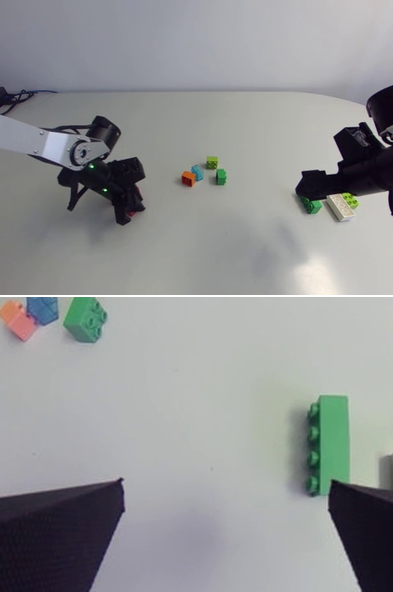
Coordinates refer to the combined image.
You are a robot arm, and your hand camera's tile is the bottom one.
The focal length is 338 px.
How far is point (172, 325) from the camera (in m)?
0.271
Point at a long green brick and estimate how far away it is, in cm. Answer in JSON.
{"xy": [328, 444], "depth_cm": 19.7}
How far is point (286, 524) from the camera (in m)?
0.214
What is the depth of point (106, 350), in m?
0.270
